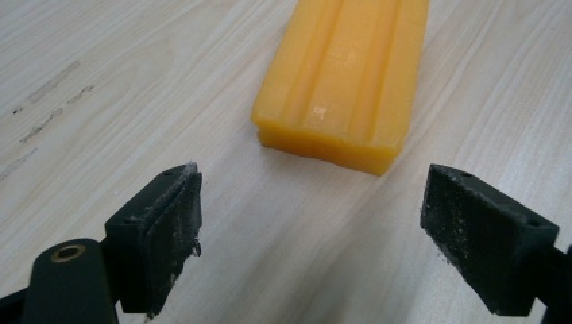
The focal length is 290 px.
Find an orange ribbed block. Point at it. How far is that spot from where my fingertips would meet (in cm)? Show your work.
Where the fingertips would meet: pixel (311, 181), depth ≈ 11.4 cm
Orange ribbed block: pixel (332, 108), depth ≈ 13.3 cm
Forward = object depth − fingertip depth = 13.3 − 11.4 = 1.9 cm
Right of the fingertips ≈ 1.2 cm
Down from the fingertips ≈ -3.2 cm
Straight-line distance = √(forward² + right² + down²) = √(1.9² + 1.2² + (-3.2)²) = 3.9 cm
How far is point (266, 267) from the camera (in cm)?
13.6
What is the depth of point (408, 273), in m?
0.131
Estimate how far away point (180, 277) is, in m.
0.137
